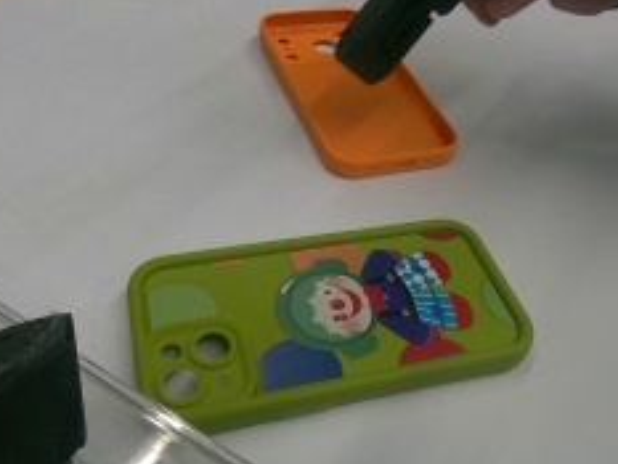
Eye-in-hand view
Prompt: Along whichever side is longest, how long is the green clown phone case at pixel (293, 327)?
Response: 5.9 inches.

Prompt: Which is farther away in this picture, the green clown phone case at pixel (293, 327) or the orange phone case at pixel (377, 128)?
Response: The orange phone case.

Prompt: I'd like to know the distance between the green clown phone case at pixel (293, 327) and the orange phone case at pixel (377, 128).
Response: 6.1 inches.

